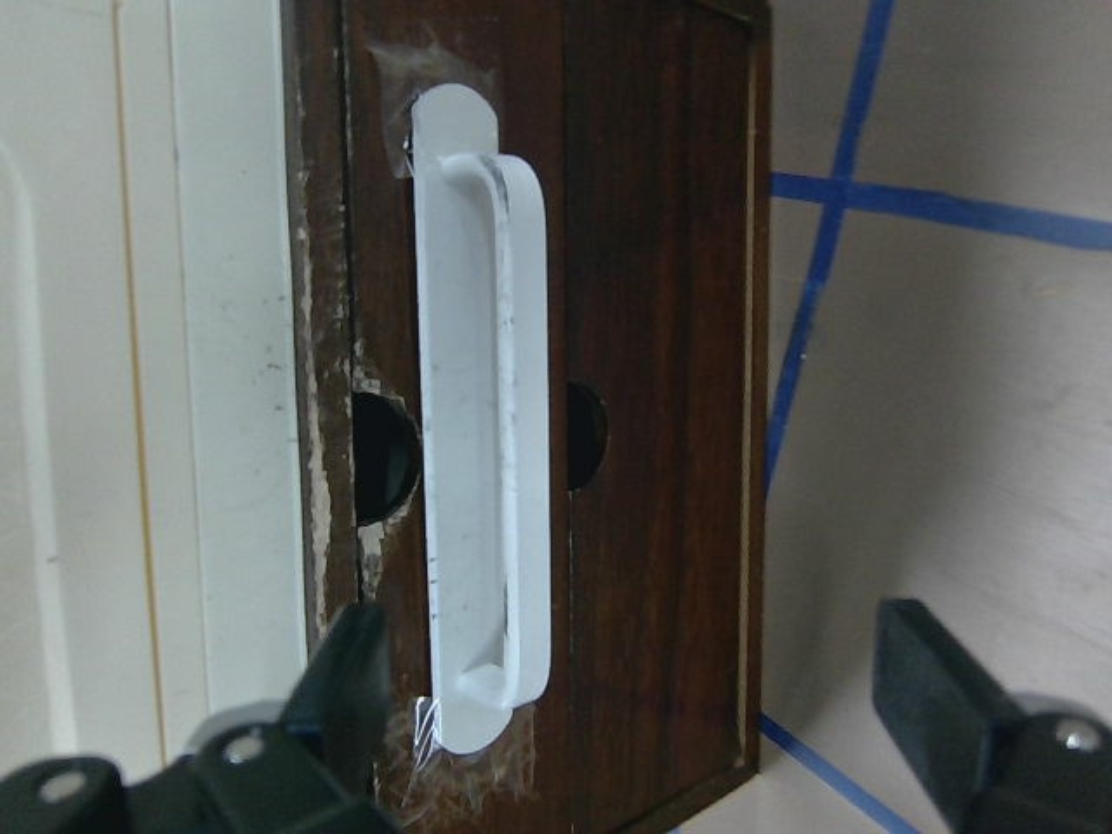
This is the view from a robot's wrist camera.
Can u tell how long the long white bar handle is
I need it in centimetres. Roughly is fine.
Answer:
21 cm
